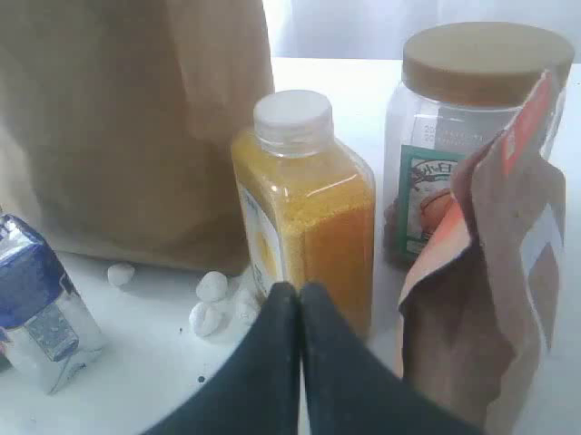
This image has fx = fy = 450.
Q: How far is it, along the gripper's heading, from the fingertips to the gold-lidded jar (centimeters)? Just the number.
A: 14.5
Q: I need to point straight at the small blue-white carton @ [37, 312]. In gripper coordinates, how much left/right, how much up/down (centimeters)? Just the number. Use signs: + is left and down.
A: 14.1, 7.4
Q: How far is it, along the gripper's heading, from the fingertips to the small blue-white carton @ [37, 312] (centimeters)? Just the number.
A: 11.5
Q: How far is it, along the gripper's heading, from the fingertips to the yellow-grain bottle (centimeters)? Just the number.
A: 10.0
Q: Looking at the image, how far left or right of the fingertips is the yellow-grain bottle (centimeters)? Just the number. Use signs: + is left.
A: -0.7
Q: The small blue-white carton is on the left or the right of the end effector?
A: left
